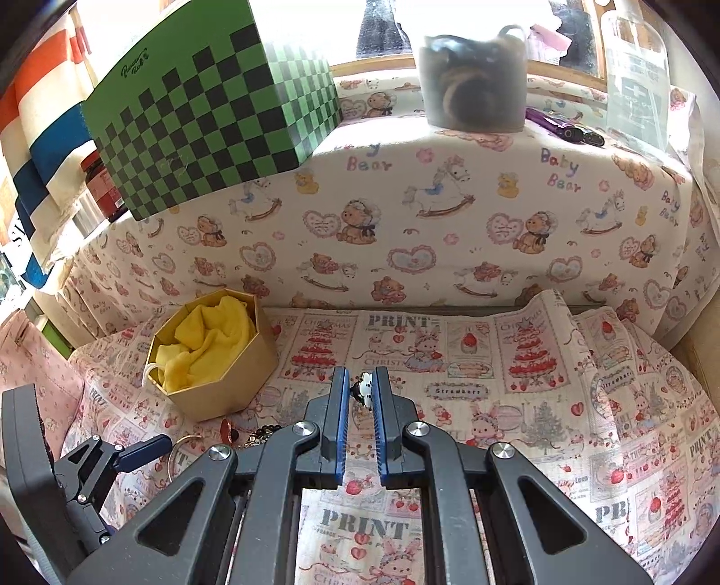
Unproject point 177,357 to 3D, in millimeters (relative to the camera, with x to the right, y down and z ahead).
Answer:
(-146, 43, 183)

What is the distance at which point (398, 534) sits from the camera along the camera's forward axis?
11.8cm

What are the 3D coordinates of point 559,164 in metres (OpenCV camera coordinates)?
(0.128, -0.089, 0.126)

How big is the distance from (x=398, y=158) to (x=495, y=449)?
157mm

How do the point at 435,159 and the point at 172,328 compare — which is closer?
the point at 435,159

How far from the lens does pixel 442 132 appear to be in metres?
0.145

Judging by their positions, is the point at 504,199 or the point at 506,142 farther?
the point at 504,199

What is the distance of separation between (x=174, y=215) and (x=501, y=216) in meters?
0.270

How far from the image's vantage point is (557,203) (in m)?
0.146

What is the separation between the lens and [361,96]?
8.14 inches

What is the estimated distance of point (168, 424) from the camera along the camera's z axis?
0.188 meters

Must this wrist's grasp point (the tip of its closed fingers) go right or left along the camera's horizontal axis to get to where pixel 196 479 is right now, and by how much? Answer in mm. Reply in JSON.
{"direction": "left", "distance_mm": 42}

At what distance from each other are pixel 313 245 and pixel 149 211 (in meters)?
0.150

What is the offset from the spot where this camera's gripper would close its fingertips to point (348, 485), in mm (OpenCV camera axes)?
(-9, 78, 18)

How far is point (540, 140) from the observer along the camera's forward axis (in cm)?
12.7

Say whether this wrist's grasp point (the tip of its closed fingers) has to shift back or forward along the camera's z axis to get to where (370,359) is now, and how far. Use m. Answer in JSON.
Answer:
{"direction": "forward", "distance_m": 0.086}

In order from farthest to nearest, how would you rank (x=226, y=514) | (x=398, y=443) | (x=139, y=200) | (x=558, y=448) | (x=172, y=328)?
(x=172, y=328), (x=139, y=200), (x=558, y=448), (x=398, y=443), (x=226, y=514)

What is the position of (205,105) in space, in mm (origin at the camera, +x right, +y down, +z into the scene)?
(-88, -113, 108)

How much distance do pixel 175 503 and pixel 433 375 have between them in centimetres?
18.1

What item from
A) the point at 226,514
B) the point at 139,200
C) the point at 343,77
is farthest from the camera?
the point at 343,77

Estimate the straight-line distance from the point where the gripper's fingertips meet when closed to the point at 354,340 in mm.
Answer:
103

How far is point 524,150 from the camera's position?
128 mm

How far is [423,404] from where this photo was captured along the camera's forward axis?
176 millimetres

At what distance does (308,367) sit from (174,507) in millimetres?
177

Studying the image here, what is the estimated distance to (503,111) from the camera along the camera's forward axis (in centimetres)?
13.0

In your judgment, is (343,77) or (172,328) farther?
(172,328)

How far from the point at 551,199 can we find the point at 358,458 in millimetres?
217
